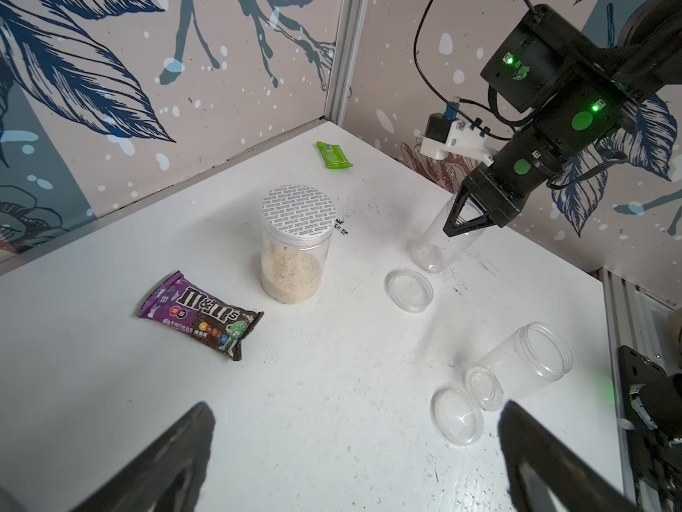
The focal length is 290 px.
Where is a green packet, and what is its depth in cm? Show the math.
Location: (333, 155)
Endpoints: (323, 142), (342, 169)
Size in pixels = sqrt((342 - 323)^2 + (169 - 142)^2) = 33 px
True size ≈ 7.4 cm
Distance from the camera = focal length * true size / size in pixels = 290 * 7.4 / 33 = 65.0 cm
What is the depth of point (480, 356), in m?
0.406
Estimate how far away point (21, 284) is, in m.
0.315
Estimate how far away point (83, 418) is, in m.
0.258
